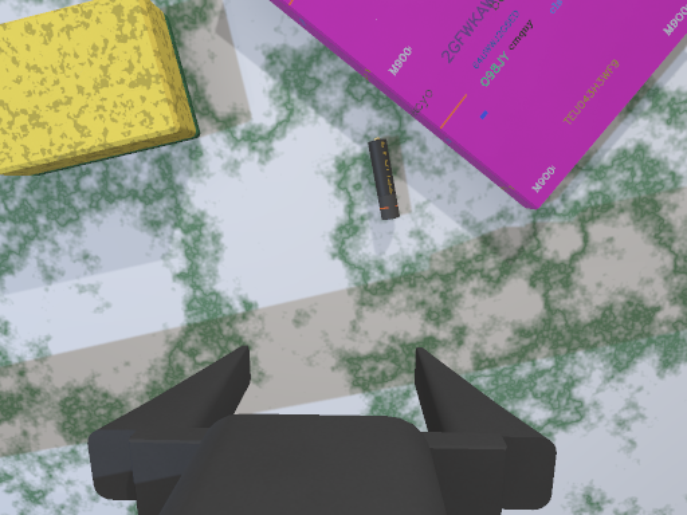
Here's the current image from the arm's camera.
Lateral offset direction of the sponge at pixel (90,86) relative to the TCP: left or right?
I'd say left.

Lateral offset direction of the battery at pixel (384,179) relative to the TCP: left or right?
I'd say right.

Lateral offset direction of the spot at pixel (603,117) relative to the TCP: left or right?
I'd say right.

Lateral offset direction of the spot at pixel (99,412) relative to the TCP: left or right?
I'd say left.

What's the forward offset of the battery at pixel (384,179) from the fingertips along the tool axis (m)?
About 0.080 m.

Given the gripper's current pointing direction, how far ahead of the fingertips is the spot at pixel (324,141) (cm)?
9.0 cm in the pointing direction.

